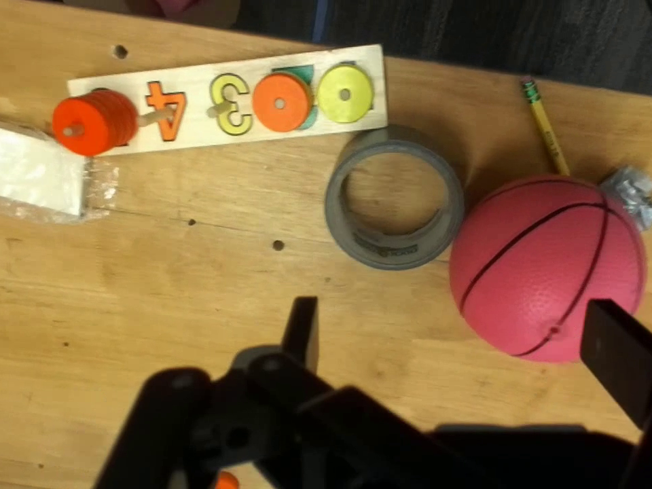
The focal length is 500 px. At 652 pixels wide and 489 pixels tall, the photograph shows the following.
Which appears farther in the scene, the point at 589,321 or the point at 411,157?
the point at 411,157

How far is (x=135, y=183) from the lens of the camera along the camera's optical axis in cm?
39.4

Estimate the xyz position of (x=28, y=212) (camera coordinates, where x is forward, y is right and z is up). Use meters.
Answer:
(0.386, -0.220, 0.023)

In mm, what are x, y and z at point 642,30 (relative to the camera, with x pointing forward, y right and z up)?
(1051, 694, 470)

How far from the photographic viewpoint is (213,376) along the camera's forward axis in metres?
0.47

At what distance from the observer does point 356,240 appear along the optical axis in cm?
35.2

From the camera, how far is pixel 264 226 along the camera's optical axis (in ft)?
1.30

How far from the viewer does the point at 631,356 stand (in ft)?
0.42

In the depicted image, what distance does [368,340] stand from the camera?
42.9cm

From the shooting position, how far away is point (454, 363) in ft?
1.41

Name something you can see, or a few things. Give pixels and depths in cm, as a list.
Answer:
- ball (543, 264): 26.3 cm
- pencil (547, 128): 33.0 cm

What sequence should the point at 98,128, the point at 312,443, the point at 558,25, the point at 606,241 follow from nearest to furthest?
the point at 312,443 → the point at 606,241 → the point at 98,128 → the point at 558,25

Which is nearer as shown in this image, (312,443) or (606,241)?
(312,443)

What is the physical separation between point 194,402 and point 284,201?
29.0 centimetres

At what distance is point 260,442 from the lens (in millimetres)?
115

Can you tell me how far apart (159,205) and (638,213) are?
349 mm

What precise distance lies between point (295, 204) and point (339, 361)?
5.95 inches

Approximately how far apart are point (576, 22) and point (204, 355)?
1.07 metres
